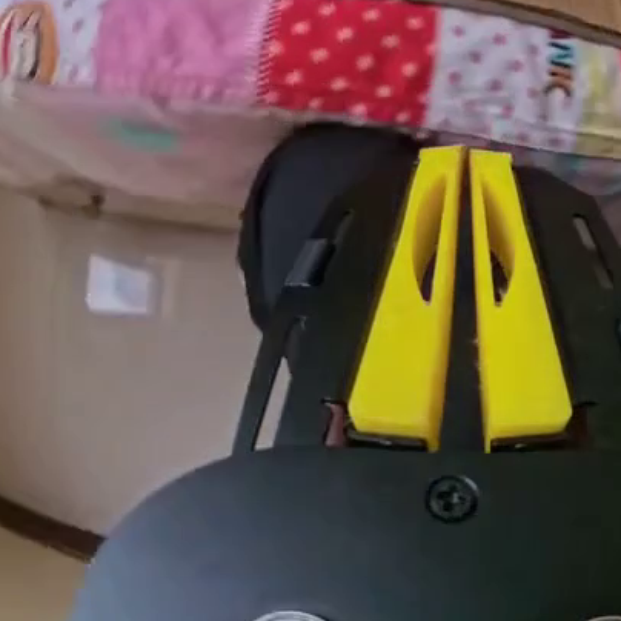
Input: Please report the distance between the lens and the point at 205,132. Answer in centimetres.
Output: ~31.2 cm
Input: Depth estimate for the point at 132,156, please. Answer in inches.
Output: ~15.3 in
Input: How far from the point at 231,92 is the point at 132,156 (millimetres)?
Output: ~175 mm
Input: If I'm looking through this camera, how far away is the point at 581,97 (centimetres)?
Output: ~22.7 cm
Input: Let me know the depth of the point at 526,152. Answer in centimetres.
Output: ~26.0 cm
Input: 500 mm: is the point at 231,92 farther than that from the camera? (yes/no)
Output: no
